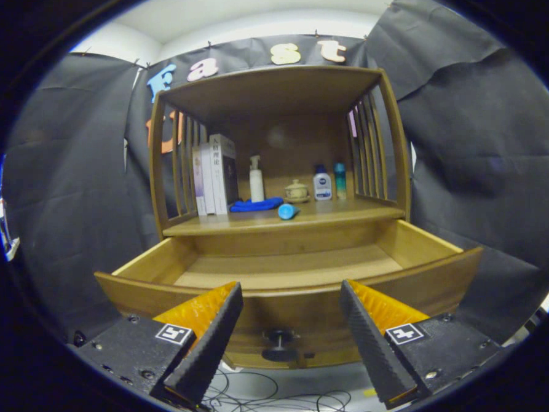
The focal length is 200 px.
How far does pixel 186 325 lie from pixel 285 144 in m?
0.690

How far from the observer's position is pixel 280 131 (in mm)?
676

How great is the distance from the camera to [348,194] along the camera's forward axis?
679 millimetres

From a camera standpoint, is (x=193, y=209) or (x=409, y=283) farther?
(x=193, y=209)

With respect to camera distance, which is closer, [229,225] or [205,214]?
[229,225]

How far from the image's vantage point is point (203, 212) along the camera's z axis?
1.909 feet

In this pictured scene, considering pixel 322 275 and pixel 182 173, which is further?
pixel 182 173

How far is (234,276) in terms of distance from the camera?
1.284 feet

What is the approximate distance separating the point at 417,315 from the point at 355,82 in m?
0.549

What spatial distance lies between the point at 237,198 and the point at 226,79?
1.496 ft

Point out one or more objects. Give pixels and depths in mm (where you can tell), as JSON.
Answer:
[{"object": "dark round knob", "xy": [279, 339]}, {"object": "blue cloth", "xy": [255, 206], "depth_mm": 583}, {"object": "wooden drawer", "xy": [289, 271], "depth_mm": 395}, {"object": "bench", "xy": [326, 216], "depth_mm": 400}, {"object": "cabinet", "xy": [280, 166], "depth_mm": 693}, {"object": "blue cylinder", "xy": [287, 211], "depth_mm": 395}]

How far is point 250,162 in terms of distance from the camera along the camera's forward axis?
698 mm

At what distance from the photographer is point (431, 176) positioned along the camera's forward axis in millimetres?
713

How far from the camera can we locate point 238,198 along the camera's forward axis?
706 millimetres

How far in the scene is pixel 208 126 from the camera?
2.167ft

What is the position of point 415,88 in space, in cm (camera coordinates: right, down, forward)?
(69.5, -70.5, 62.6)

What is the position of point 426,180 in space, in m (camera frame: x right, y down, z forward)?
(0.739, -0.147, 0.748)

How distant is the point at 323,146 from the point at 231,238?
0.484 metres
